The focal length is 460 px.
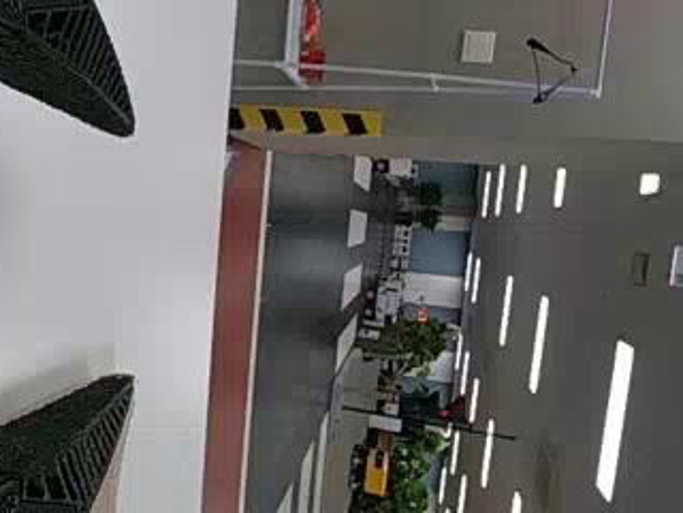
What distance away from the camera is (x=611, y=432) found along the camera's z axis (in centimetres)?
377.1

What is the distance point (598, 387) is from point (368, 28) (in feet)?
12.515

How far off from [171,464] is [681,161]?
7.963 feet

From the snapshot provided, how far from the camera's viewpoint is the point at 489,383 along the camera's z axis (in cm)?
952.5

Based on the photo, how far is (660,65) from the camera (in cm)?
177.3

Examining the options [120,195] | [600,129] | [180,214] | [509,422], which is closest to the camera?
[120,195]

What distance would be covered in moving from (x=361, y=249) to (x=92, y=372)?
26.160ft

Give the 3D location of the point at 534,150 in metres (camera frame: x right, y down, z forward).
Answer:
(0.866, -0.476, 2.114)

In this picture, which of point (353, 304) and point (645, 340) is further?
point (353, 304)

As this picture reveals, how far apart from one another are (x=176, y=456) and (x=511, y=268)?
348.96 inches

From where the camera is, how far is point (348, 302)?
740.0 centimetres

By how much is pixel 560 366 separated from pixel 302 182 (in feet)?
11.986

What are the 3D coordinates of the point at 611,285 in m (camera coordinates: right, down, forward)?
(2.383, 0.254, 4.187)

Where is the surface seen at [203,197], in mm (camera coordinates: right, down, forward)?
(-135, -58, 448)

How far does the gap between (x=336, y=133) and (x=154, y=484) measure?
181.3cm

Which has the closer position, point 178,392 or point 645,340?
point 178,392

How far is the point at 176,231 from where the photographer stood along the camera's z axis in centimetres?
40.6

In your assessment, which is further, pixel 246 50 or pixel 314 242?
pixel 314 242

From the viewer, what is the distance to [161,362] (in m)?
0.406

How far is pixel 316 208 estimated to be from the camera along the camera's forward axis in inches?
183.85

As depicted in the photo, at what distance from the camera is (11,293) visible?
247 mm

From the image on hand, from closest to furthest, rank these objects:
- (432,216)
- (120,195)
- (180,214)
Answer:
(120,195) < (180,214) < (432,216)

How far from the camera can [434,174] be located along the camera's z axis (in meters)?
15.067
